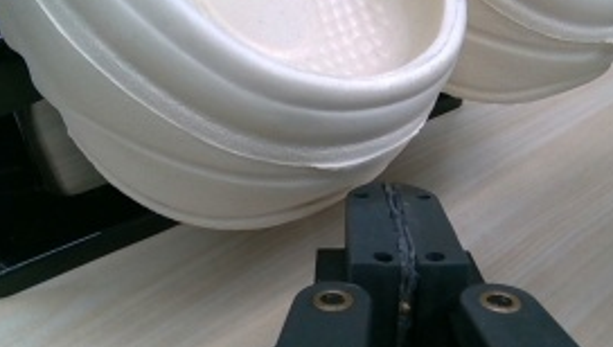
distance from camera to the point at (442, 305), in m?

0.077 m

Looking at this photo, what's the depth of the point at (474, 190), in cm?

24.7 cm

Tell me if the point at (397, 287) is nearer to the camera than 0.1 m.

yes

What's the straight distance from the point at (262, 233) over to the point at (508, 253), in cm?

11.4 cm

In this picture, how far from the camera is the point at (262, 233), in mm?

225 mm

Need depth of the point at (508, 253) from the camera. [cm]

21.8 cm

